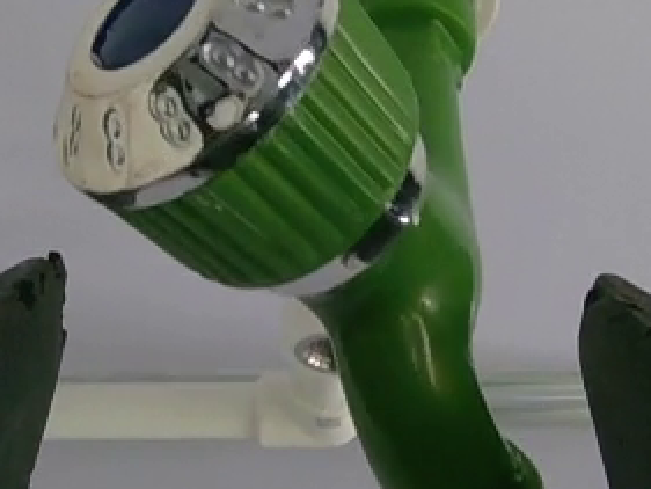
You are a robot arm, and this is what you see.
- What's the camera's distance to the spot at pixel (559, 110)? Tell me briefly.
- It's about 583 millimeters away.
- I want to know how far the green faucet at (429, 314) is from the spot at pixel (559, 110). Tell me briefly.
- Somewhere around 490 millimeters.
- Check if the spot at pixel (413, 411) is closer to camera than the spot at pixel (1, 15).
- Yes
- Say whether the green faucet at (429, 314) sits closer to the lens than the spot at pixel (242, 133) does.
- No
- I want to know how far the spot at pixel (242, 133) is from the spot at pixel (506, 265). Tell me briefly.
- Just about 573 millimeters.
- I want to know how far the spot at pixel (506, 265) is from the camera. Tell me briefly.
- Around 653 millimeters.
